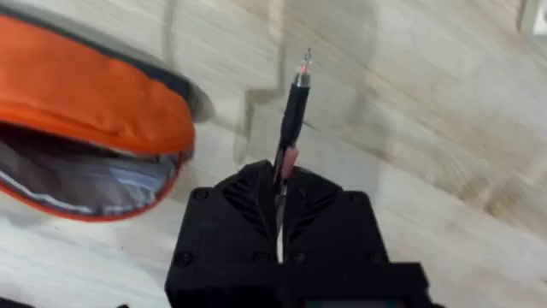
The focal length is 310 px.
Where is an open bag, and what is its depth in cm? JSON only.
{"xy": [94, 94], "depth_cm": 18.6}
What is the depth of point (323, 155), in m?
0.288
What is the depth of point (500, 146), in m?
0.283
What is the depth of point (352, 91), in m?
0.258
